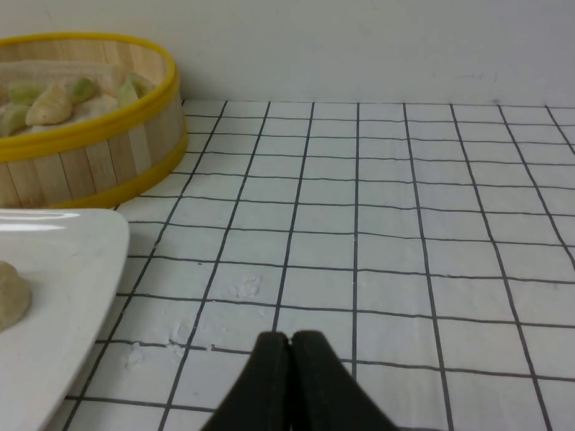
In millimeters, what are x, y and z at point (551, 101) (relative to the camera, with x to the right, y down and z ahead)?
(274, -119, 603)

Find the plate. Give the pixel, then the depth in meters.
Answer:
(68, 255), 0.383 meters

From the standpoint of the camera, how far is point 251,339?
0.334 metres

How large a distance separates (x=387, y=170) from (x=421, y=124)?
0.102m

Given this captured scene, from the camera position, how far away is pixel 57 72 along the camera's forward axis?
550mm

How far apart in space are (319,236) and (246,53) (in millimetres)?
256

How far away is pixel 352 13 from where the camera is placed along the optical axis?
1.822 ft

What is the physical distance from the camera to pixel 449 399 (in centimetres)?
30.2

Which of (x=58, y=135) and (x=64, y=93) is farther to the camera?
(x=64, y=93)

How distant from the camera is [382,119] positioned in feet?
1.917

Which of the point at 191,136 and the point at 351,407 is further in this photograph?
the point at 191,136

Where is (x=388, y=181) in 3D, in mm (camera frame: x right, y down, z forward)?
(87, -29, 486)

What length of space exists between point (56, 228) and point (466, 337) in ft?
0.933

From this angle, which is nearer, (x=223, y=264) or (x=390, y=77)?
(x=223, y=264)

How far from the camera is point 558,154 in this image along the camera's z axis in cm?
52.6

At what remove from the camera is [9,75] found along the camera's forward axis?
53.4 cm

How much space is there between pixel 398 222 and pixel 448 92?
23.0 cm

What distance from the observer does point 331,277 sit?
382 millimetres
